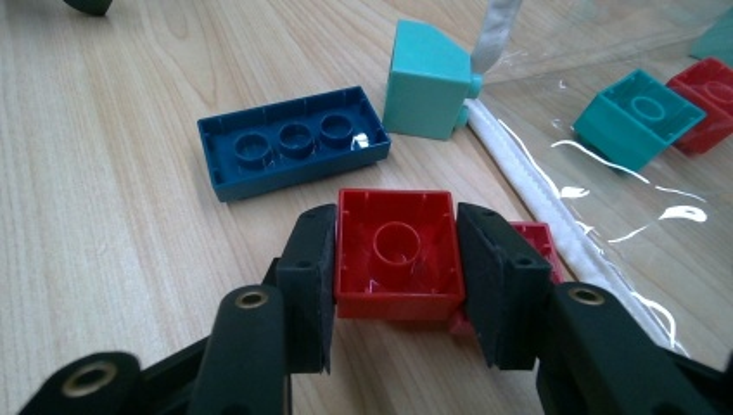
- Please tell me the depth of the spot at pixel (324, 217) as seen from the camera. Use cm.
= 9.1
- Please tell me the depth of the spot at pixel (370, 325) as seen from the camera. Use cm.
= 11.7
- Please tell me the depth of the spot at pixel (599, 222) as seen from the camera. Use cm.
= 14.4
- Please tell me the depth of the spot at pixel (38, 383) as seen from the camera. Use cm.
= 10.1
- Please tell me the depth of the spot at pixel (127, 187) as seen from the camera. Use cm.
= 13.4
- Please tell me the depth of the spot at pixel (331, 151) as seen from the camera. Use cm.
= 14.1
